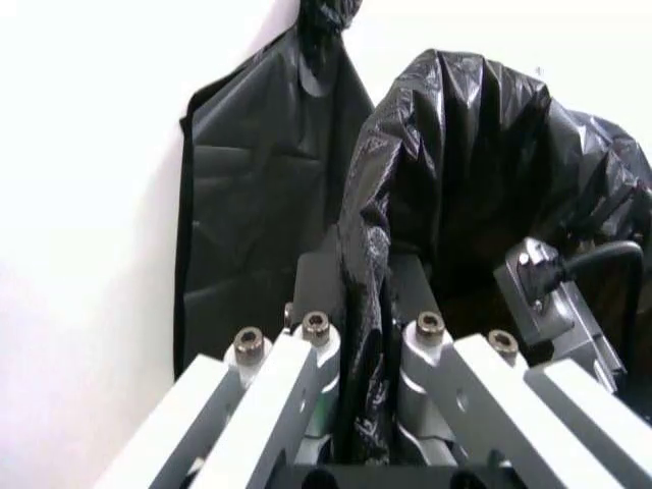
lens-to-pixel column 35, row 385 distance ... 35.0 cm.
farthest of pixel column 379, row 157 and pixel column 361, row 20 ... Pixel column 361, row 20.
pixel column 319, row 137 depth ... 43.0 cm.
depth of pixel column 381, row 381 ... 9.5 cm.
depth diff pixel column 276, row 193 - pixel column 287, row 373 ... 33.8 cm.
